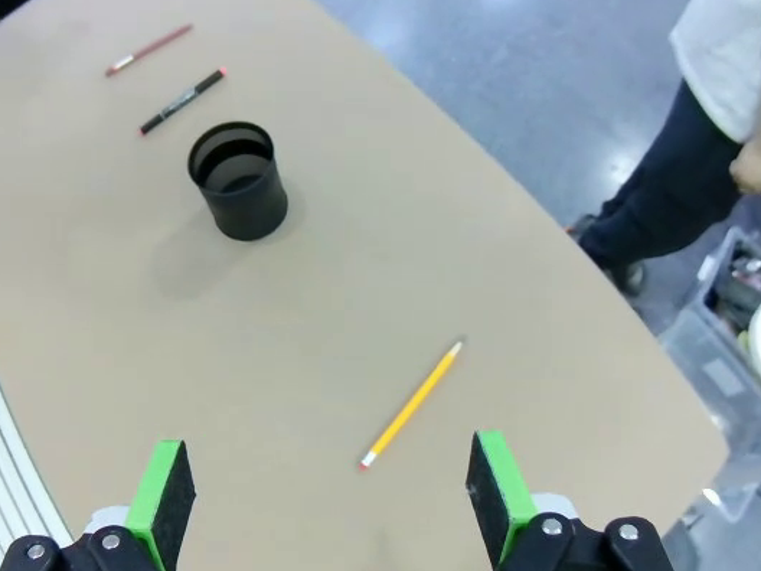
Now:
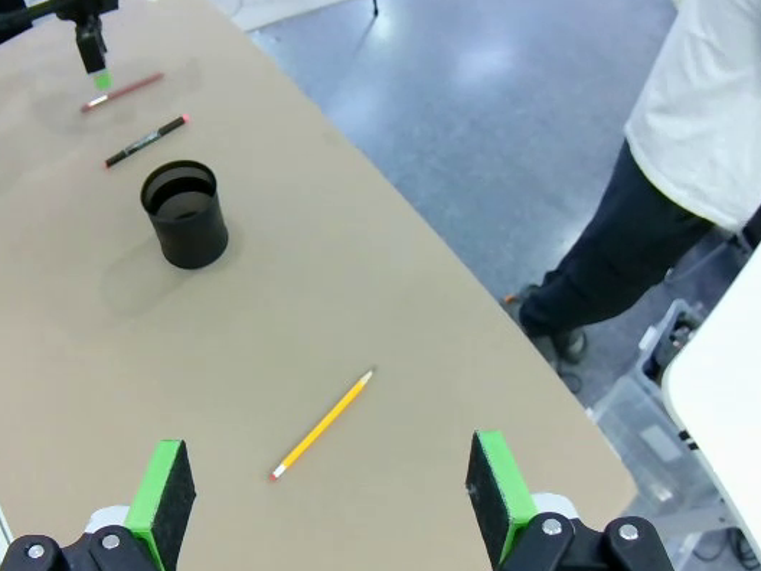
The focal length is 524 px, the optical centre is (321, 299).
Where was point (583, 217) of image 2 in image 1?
[634, 142]
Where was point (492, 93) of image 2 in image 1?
[528, 15]
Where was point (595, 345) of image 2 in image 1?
[654, 276]
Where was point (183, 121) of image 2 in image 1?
[221, 75]
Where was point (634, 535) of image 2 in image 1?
on the gripper
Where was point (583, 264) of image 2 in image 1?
[646, 196]
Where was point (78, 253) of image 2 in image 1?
[121, 233]
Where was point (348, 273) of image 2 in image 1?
[424, 232]
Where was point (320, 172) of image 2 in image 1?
[381, 119]
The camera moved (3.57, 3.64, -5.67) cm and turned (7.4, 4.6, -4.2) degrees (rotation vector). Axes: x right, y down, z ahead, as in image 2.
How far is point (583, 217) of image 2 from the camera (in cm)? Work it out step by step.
In image 1: (634, 142)
Lens distortion: too large to triangulate
Depth by eye ≈ 185.2 cm
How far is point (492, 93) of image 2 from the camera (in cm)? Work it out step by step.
In image 1: (528, 15)
Lens distortion: too large to triangulate
Depth by eye ≈ 214.3 cm
